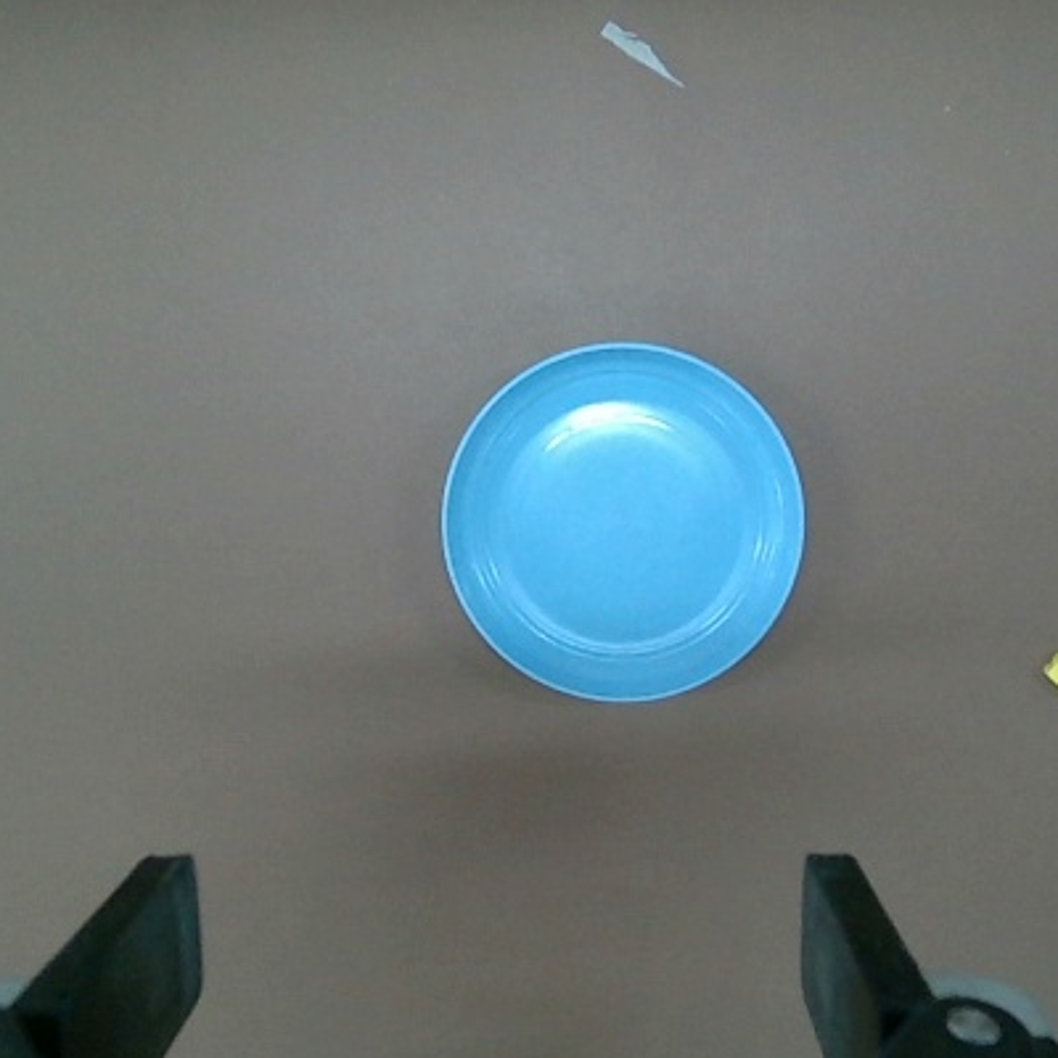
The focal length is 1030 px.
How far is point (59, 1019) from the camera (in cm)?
11.3
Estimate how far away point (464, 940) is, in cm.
60.2
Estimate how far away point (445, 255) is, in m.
0.577
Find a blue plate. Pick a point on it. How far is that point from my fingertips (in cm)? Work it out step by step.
Where the fingertips would meet: at (504, 877), depth ≈ 16.4 cm
Blue plate: at (622, 493), depth ≈ 57.7 cm
Forward = object depth - fingertip depth = 57.7 - 16.4 = 41.3 cm
Right of the fingertips ≈ 4.1 cm
Down from the fingertips ≈ -6.1 cm
Straight-line distance = √(forward² + right² + down²) = √(41.3² + 4.1² + (-6.1)²) = 41.9 cm
